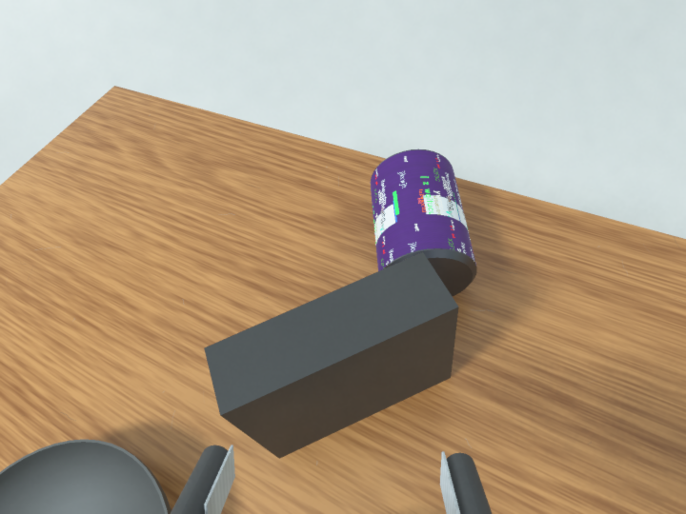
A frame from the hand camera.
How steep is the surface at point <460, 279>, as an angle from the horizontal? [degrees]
90°

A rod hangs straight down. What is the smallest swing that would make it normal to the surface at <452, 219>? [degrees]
38°

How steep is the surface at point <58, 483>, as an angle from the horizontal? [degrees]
35°

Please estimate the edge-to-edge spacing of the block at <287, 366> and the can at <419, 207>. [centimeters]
2.4 cm

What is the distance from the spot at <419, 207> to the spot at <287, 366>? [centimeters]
16.3 cm

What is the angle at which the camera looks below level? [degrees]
55°

